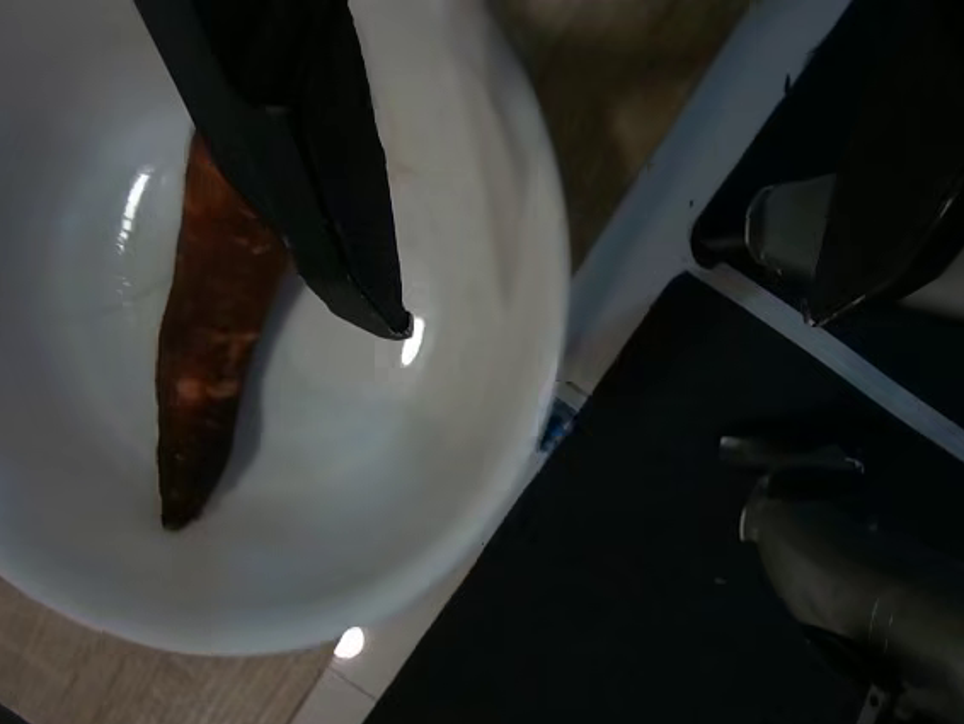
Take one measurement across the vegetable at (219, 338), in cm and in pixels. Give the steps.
Real size ≈ 2.2 cm
Edges: (161, 329), (255, 344)
Size in pixels = √((255 − 161)² + (344 − 329)²) = 95 px
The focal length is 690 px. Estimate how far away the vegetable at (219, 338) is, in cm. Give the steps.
Depth = focal length × real size ÷ size in pixels = 690 × 2.2 ÷ 95 = 16.0 cm
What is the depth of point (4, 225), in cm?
16.2
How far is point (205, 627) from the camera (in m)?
0.157
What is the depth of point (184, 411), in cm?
17.0
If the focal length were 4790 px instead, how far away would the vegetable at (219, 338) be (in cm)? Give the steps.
Depth = focal length × real size ÷ size in pixels = 4790 × 2.2 ÷ 95 = 110.9 cm
